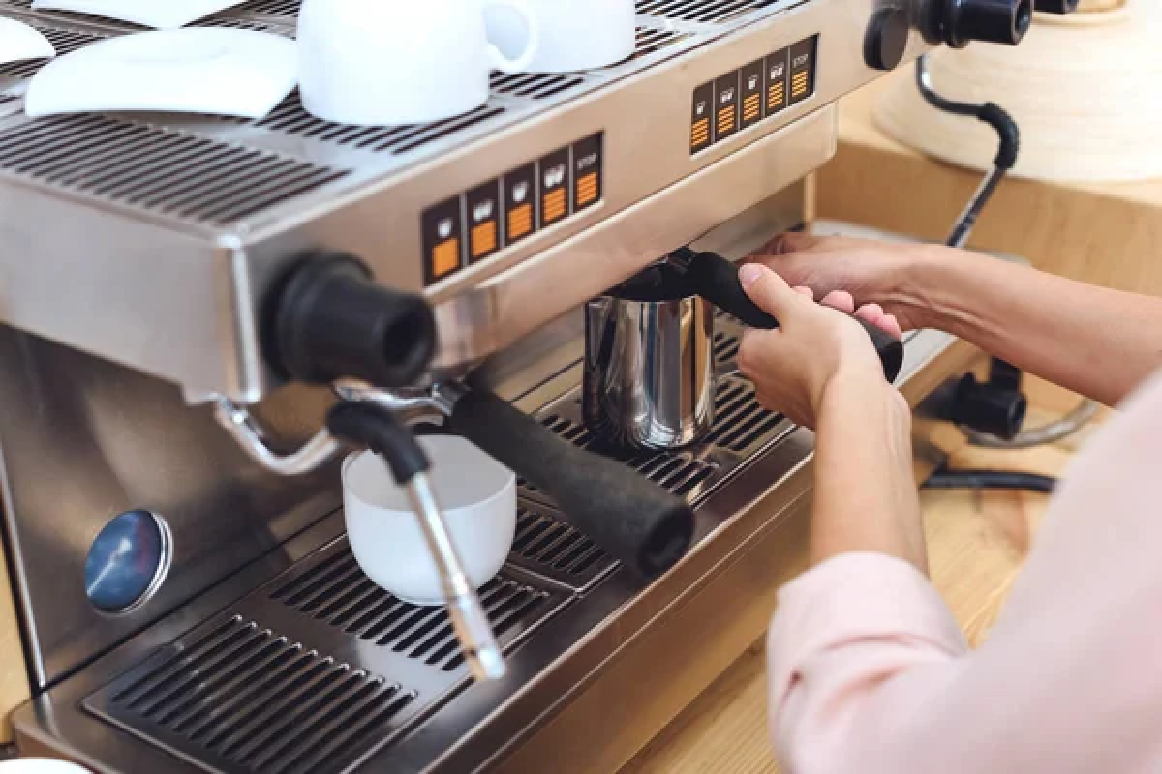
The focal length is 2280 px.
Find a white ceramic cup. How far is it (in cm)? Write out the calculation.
Pixel: (401, 531)
Edge pixels: (347, 535), (516, 502)
Size in pixels = √((516 - 347)² + (535 - 502)²) = 172 px
Physical size ≈ 10.4 cm
Depth = focal length · physical size / size in pixels = 2280 · 10.4 / 172 = 137.9 cm
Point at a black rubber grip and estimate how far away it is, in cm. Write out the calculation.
Pixel: (583, 484)
Edge pixels: (458, 401), (684, 554)
Size in pixels = √((684 - 458)² + (554 - 401)²) = 273 px
Physical size ≈ 14.0 cm
Depth = focal length · physical size / size in pixels = 2280 · 14.0 / 273 = 116.9 cm
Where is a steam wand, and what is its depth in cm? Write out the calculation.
Pixel: (430, 523)
Edge pixels: (363, 403), (502, 676)
Size in pixels = √((502 - 363)² + (676 - 403)²) = 306 px
Physical size ≈ 15.1 cm
Depth = focal length · physical size / size in pixels = 2280 · 15.1 / 306 = 112.5 cm
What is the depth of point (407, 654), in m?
1.358
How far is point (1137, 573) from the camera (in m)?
1.054
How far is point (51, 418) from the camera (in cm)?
130.2
